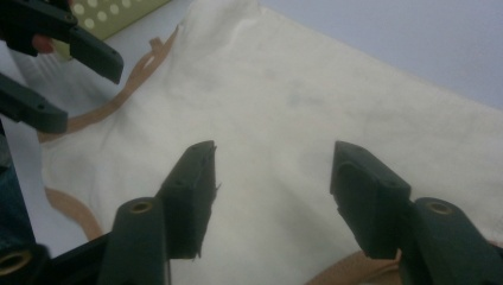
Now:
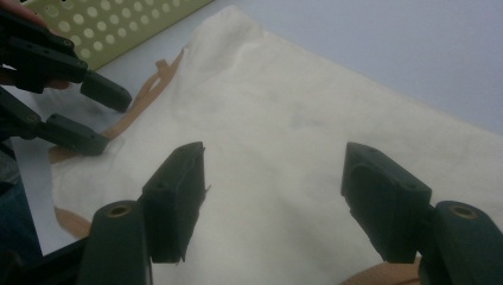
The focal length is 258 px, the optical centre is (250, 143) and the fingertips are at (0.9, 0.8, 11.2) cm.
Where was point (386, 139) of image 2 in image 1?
[386, 117]
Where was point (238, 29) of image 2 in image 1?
[234, 5]
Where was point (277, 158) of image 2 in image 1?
[273, 137]
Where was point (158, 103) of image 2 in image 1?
[151, 82]
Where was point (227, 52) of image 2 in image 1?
[223, 29]
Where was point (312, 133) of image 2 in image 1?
[310, 112]
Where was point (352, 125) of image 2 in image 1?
[352, 103]
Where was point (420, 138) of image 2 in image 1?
[423, 116]
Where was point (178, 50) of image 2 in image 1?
[173, 27]
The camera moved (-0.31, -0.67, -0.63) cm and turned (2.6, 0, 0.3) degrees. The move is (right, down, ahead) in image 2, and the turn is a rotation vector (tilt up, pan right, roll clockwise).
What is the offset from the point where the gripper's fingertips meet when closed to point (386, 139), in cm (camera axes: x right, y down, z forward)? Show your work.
Same point in image 1: (386, 117)
Lens distortion: small
With the camera's turn undone = (386, 117) rotated by (-2.6, 0, -0.3) degrees = (385, 128)
Parallax in y = 128 - 139 = -11 px
Pixels from centre = 128 - 143 = -15 px
Depth = (focal length × move down - pixels from centre × move ahead) / parallax = (258 × (-0.67) - (-15) × (-0.63)) / (-11) = (-172.86 - 9.45) / (-11) = -182.31 / (-11) = 16.6 cm
Right of the camera = (x - centre x) × depth / focal length = (386 - 250) × 16.6 / 258 = 8.8 cm
Down from the camera = (y - centre y) × depth / focal length = (139 - 143) × 16.6 / 258 = -0.3 cm
Offset = (right, down, depth) - fingertips = (8.8, -0.3, 16.6) - (0.9, 0.8, 11.2) = (7.9, -1.1, 5.4) cm
Between the fingers? no
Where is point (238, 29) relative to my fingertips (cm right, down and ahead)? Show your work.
Same point in image 1: (234, 5)
Lens distortion: small
With the camera's turn undone = (234, 5) rotated by (-2.6, 0, -0.3) degrees = (234, 20)
Parallax in y = 20 - 29 = -9 px, too small to triangulate
Estimated depth ≈ 25.4 cm
Right of the camera = (x - centre x) × depth / focal length = (238 - 250) × 25.4 / 258 = -1.2 cm
Down from the camera = (y - centre y) × depth / focal length = (29 - 143) × 25.4 / 258 = -11.2 cm
Offset = (right, down, depth) - fingertips = (-1.2, -11.2, 25.4) - (0.9, 0.8, 11.2) = (-2.1, -12.0, 14.2) cm
Between the fingers? no
